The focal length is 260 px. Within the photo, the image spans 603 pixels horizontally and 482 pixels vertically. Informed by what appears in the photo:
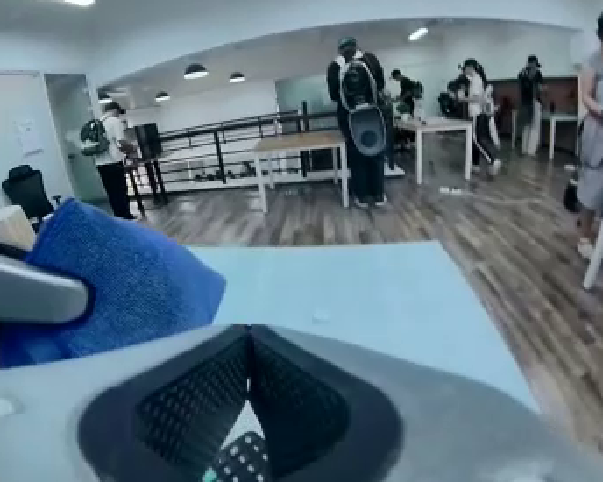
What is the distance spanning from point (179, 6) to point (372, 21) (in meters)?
2.70

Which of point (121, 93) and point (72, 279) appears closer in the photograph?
point (72, 279)

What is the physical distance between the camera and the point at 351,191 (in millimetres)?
3262

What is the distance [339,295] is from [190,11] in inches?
162.73

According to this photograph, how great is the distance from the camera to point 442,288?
0.55 m

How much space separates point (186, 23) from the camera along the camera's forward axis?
2.67 m

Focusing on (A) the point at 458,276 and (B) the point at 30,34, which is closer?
(A) the point at 458,276

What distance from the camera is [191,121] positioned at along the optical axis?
5.06m

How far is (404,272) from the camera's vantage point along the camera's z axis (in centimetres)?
61.6

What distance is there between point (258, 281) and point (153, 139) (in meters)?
3.43

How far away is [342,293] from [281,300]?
0.13 metres

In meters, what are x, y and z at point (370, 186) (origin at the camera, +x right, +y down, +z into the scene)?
(0.755, -0.567, 2.815)

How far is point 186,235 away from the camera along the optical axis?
8.474 ft

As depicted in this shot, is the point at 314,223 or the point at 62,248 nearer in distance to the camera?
the point at 62,248

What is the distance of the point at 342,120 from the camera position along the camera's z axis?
8.051 feet

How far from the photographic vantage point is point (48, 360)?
10.7 centimetres

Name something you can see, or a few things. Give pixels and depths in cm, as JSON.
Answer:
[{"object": "cloth", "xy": [118, 281], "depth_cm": 14.1}]

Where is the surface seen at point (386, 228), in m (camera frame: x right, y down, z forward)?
(0.767, -0.098, 2.396)
